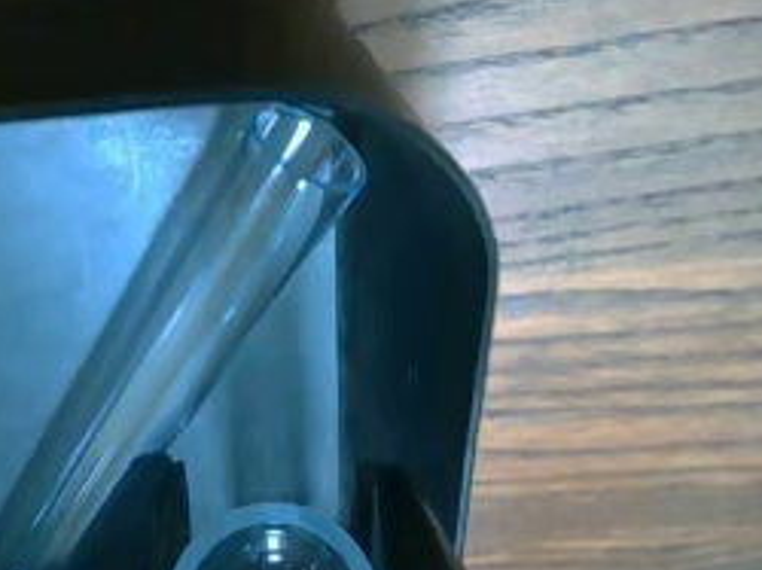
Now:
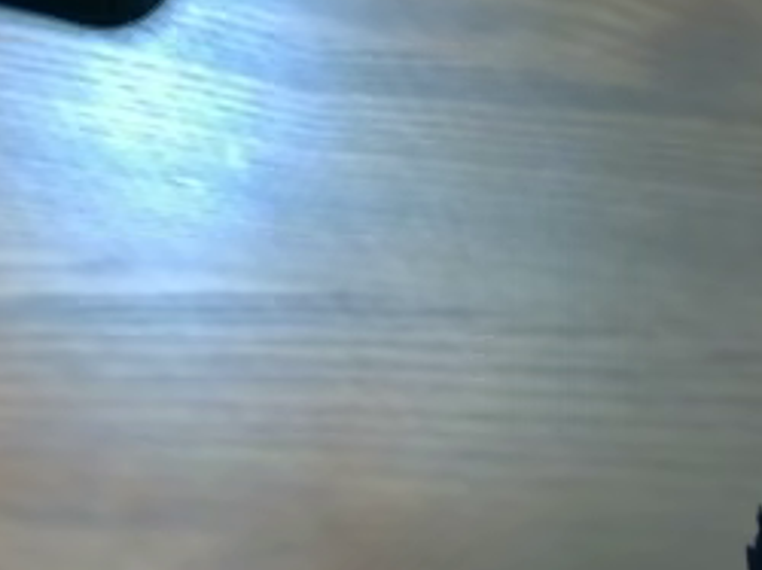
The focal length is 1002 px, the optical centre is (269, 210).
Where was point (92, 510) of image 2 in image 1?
out of view
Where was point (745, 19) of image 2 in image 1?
out of view
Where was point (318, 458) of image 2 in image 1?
out of view
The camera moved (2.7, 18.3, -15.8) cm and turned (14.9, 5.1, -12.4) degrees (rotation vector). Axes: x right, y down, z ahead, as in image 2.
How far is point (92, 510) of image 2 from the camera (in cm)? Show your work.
In image 1: out of view, so can't triangulate
Depth ≈ 39.5 cm
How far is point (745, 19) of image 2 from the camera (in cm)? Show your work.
In image 1: out of view, so can't triangulate
Depth ≈ 33.4 cm
